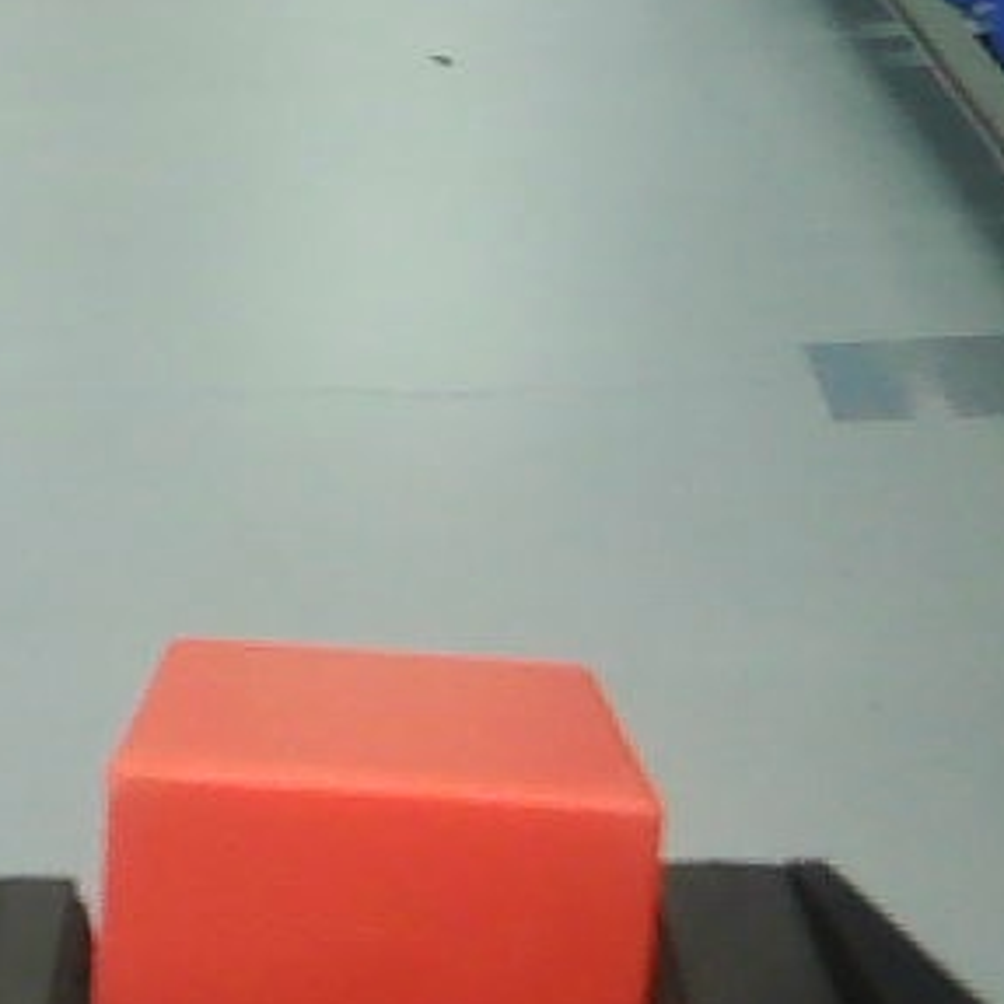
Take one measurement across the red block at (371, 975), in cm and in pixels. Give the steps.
Actual span ≈ 3.6 cm
Endpoints: (100, 957), (645, 995)
Span in the image = √((645 − 100)² + (995 − 957)²) = 546 px
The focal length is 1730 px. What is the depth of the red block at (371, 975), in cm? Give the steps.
Depth = focal length × actual span ÷ span in the image = 1730 × 3.6 ÷ 546 = 11.4 cm
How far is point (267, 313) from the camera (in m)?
1.897
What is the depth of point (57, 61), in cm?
246.6
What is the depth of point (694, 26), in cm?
243.5
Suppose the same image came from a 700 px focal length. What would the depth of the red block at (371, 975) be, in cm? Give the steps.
Depth = focal length × actual span ÷ span in the image = 700 × 3.6 ÷ 546 = 4.6 cm
